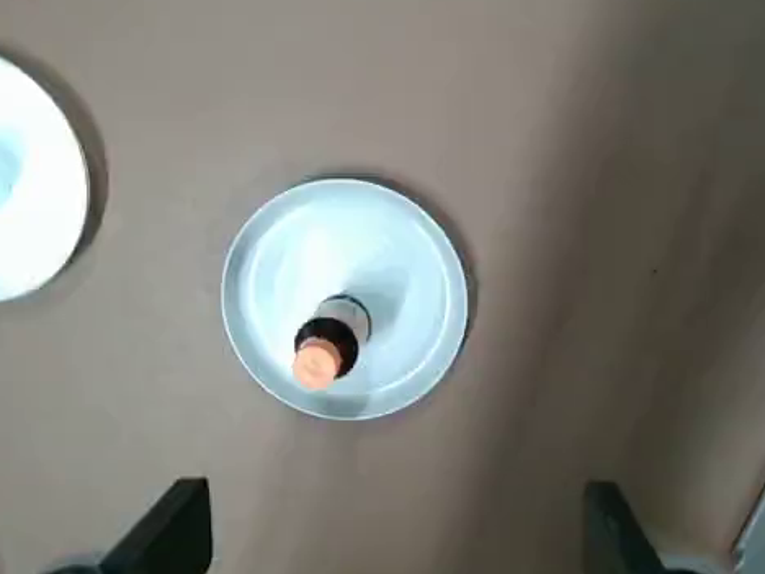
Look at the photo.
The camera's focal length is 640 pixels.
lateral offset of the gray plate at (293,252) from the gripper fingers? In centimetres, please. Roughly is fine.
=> left: 10
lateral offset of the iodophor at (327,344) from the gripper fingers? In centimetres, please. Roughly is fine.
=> left: 6
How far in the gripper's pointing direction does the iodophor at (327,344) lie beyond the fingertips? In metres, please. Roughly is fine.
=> 0.25
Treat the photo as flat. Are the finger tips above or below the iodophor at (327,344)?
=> below
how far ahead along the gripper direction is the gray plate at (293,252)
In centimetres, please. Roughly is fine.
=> 33
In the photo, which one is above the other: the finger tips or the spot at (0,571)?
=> the finger tips
